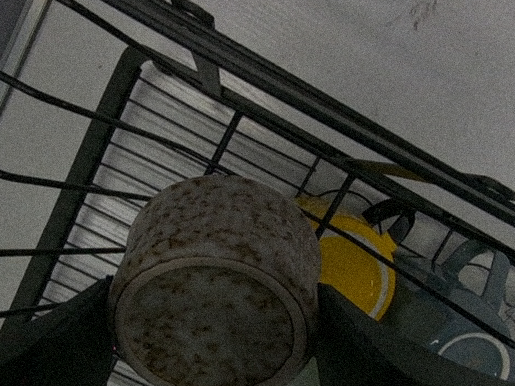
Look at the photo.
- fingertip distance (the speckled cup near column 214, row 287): 2.6 centimeters
